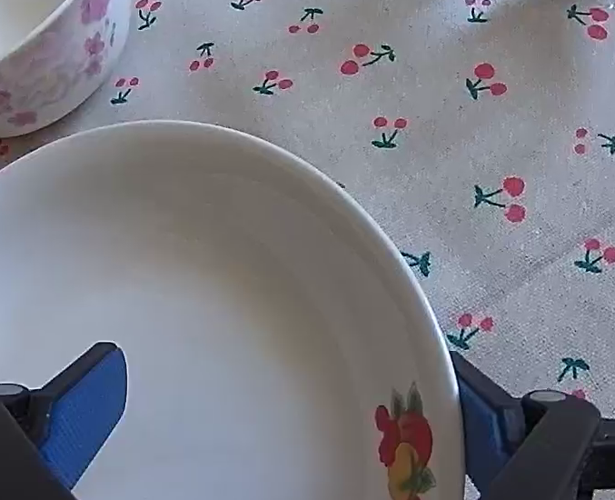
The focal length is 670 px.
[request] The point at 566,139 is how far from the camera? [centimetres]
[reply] 18.5 centimetres.
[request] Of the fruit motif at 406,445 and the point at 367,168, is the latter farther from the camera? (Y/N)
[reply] Y.
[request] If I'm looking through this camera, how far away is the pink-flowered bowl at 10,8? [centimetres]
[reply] 25.9 centimetres.
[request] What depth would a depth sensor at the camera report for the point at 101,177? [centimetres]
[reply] 16.7 centimetres.
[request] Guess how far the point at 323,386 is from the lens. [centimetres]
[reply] 14.8 centimetres.
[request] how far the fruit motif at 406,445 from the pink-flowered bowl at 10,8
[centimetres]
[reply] 24.3 centimetres.
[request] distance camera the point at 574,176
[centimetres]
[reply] 18.0 centimetres.
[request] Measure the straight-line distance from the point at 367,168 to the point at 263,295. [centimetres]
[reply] 6.0 centimetres.
